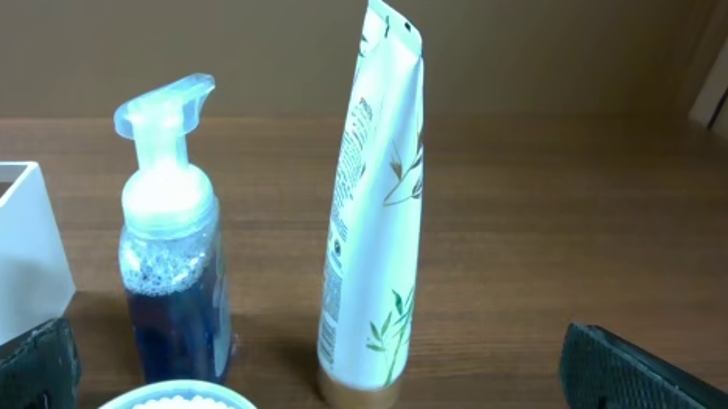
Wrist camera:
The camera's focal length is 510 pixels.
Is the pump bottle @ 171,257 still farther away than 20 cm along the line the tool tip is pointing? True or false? false
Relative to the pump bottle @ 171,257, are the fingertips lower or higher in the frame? lower
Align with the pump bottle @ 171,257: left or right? left
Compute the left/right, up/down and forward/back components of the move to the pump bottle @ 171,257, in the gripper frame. left 7.4 cm / down 6.3 cm / forward 11.7 cm
